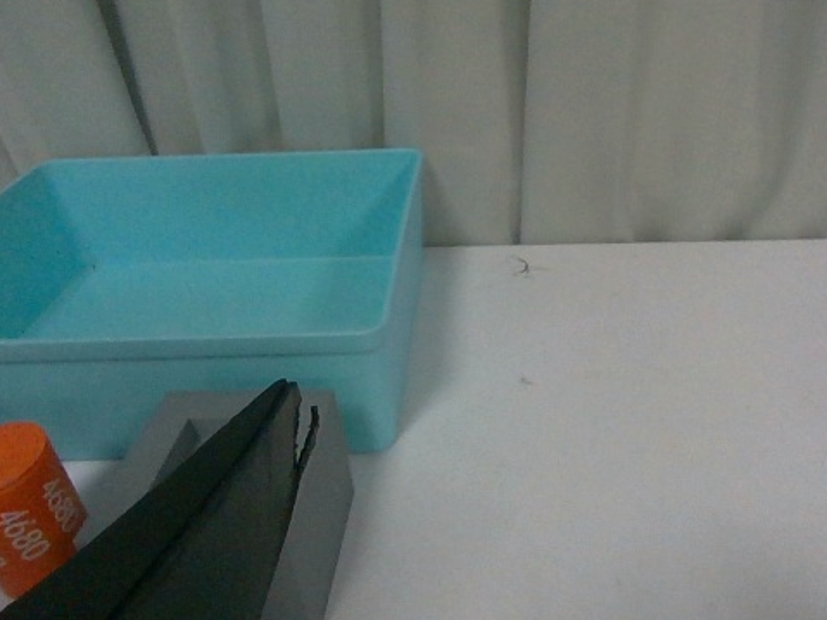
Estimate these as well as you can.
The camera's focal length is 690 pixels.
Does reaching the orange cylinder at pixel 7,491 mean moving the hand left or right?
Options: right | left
left

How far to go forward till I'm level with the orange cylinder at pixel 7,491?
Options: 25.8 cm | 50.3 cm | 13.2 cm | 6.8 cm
13.2 cm

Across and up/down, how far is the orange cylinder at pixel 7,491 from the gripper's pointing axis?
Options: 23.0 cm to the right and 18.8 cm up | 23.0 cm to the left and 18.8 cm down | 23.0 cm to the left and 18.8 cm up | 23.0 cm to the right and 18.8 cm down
23.0 cm to the left and 18.8 cm down

